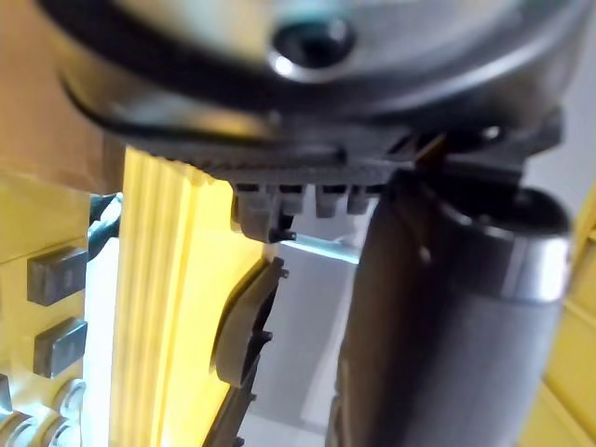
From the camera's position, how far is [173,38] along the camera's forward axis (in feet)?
0.129

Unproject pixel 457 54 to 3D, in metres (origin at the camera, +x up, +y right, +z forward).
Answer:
(0.026, 0.021, 0.039)

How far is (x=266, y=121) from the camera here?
1.80 inches

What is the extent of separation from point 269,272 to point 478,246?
401mm

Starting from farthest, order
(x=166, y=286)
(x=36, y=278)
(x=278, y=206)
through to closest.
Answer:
(x=36, y=278)
(x=166, y=286)
(x=278, y=206)

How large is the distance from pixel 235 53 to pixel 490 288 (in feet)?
0.164

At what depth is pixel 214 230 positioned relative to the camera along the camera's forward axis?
0.237 m

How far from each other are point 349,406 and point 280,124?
0.204ft

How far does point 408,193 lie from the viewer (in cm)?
5.1

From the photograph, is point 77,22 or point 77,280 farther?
point 77,280

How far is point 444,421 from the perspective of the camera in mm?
46

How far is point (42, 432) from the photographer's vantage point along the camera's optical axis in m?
0.651

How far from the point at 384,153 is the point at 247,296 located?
332 mm

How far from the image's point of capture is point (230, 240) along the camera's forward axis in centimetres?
28.9

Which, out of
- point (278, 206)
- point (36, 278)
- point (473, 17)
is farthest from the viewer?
point (36, 278)

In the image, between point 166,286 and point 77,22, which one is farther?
point 166,286

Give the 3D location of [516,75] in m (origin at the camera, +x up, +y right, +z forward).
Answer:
(0.024, 0.030, 0.040)

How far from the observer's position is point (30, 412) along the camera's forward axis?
2.000 feet

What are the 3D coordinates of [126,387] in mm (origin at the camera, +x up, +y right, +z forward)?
(-131, -163, 244)

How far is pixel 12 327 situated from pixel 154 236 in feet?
2.151

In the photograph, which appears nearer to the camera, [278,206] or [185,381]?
[278,206]

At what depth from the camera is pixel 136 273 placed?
19.7cm

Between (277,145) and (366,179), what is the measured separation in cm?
2.8
